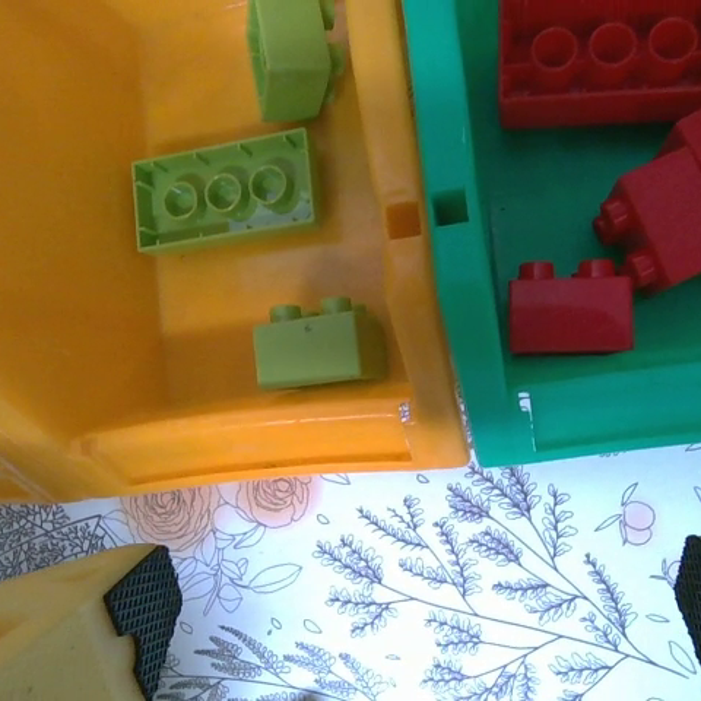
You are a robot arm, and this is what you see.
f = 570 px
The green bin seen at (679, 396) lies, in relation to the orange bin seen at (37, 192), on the right side of it in the image.
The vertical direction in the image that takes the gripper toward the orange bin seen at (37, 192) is up.
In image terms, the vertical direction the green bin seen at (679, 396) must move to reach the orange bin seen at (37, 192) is up.
